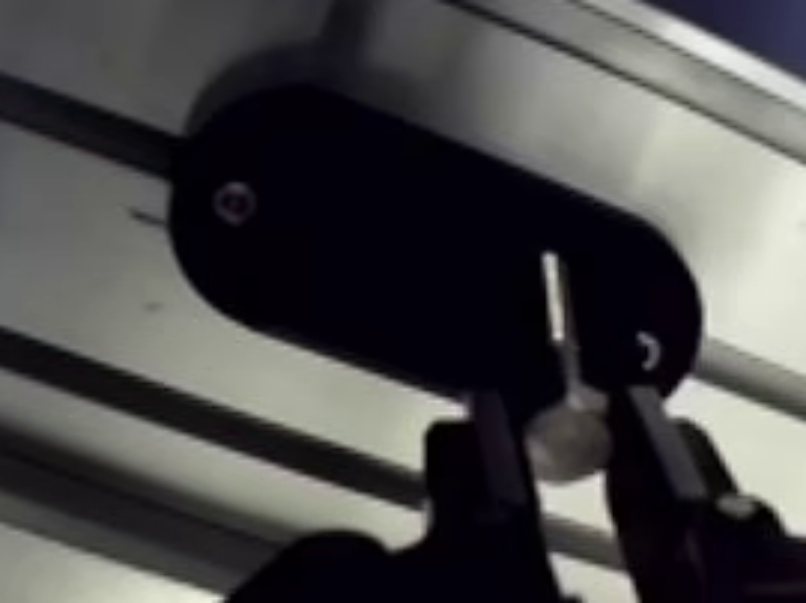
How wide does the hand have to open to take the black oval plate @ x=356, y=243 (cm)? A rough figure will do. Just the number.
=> 4
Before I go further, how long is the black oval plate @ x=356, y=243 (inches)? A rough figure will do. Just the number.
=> 4
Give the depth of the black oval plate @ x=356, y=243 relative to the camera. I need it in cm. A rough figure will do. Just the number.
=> 20
